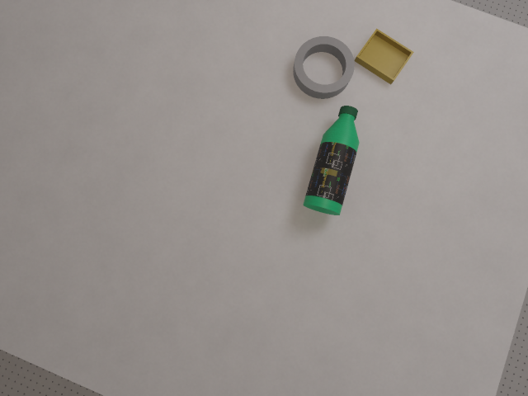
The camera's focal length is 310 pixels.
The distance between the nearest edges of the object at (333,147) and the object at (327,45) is 3.4 centimeters.
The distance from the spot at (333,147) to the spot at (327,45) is 20.1 centimeters.
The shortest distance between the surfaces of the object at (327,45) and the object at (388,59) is 1.0 centimeters.
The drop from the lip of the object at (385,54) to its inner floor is 1.1 centimeters.
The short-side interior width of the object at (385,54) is 6.0 centimeters.
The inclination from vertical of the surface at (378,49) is 90 degrees.
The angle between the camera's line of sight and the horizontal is 83 degrees.
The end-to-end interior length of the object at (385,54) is 7.3 centimeters.
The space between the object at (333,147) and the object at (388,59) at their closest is 9.6 centimeters.
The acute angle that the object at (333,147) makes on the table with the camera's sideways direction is 73 degrees.
